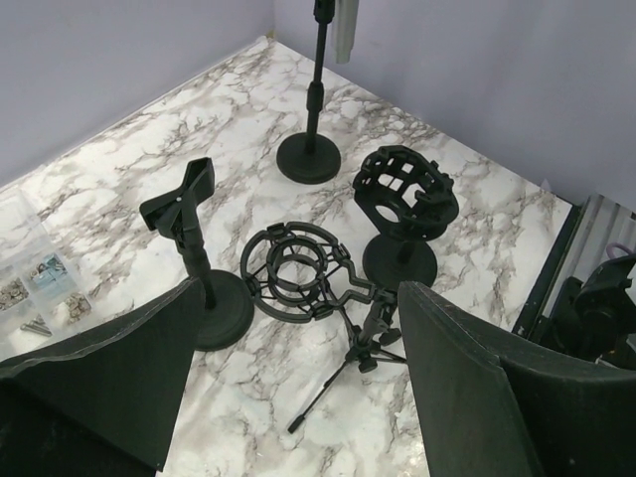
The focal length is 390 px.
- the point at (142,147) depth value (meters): 0.647
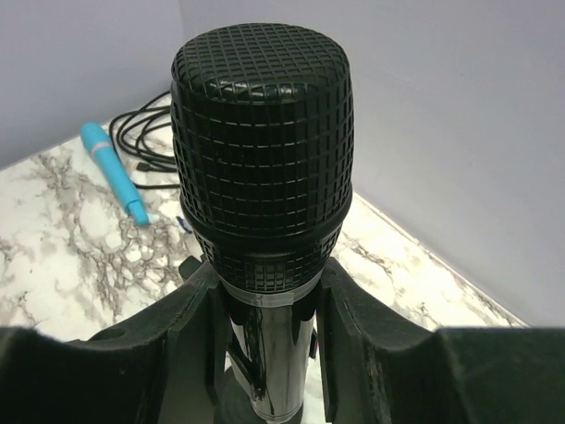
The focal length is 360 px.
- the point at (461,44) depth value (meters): 0.397
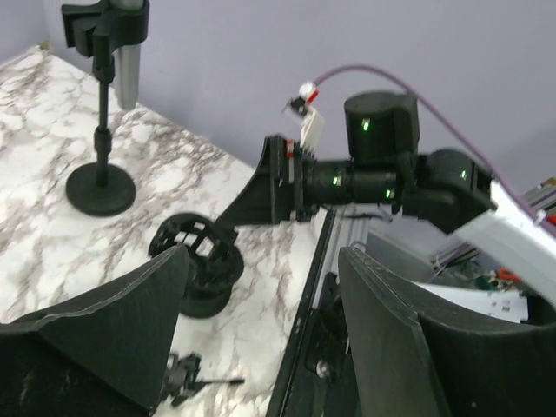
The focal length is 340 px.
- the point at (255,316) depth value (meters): 0.587
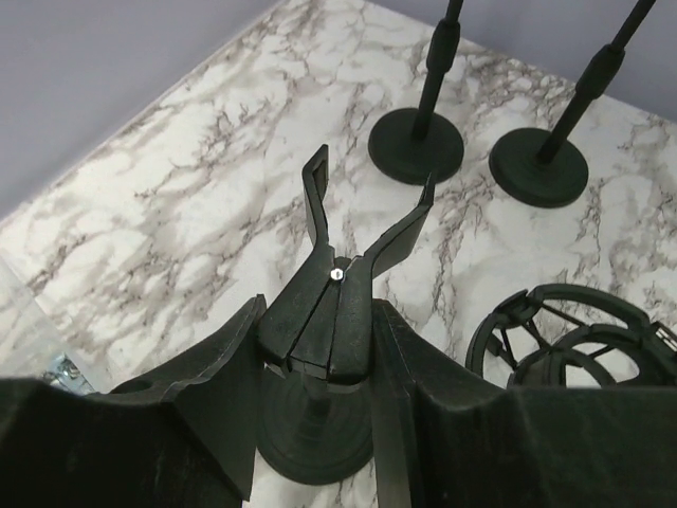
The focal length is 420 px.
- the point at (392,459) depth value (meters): 0.085
